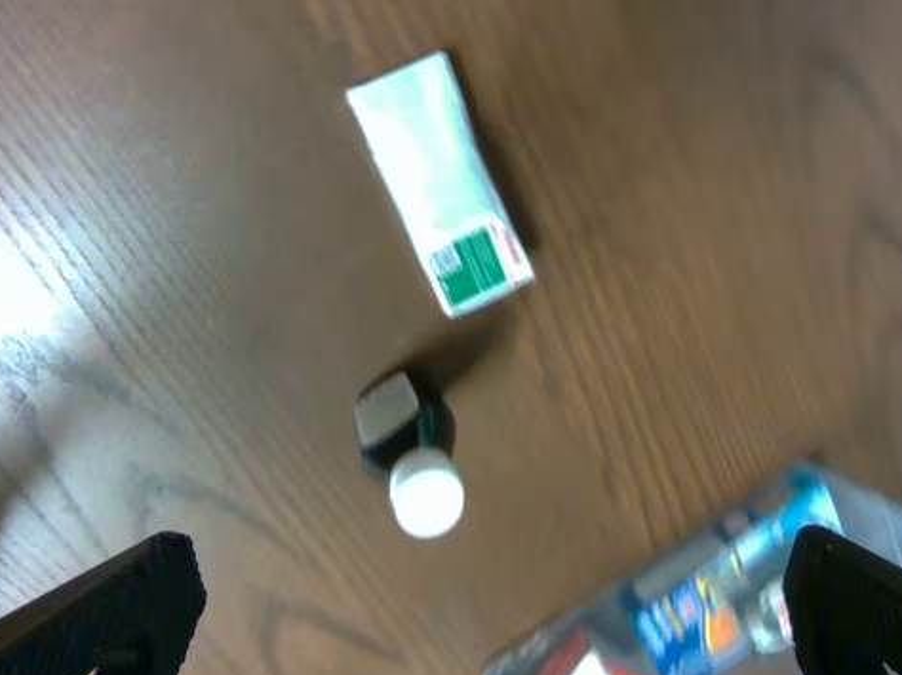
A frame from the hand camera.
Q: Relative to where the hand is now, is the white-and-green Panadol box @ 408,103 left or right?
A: left
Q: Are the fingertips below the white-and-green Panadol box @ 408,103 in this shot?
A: yes
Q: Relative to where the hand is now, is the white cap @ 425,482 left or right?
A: left
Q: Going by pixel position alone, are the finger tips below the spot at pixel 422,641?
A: no
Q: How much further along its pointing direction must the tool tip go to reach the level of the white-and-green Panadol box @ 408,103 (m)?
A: 0.245 m
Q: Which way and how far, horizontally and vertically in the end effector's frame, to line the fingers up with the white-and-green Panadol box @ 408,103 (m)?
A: left 0.034 m and up 0.045 m
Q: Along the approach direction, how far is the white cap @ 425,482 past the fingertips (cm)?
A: 13.9 cm
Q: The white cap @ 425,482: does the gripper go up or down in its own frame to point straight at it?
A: down
